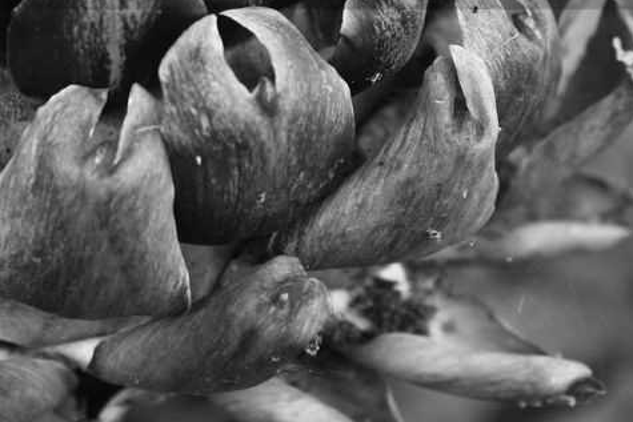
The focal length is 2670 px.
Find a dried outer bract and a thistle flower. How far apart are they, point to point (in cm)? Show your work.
Dried outer bract: at (475, 356), depth ≈ 24.5 cm
Thistle flower: at (188, 13), depth ≈ 23.1 cm
Difference in the image plane ≈ 4.2 cm
Depth difference = 24.5 - 23.1 = 1.4 cm
Distance = sqrt(difference in the image plane^2 + depth difference^2) = sqrt(4.2^2 + 1.4^2) = 4.4 cm
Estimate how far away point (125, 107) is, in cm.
23.2
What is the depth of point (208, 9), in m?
0.233
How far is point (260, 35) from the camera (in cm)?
22.9
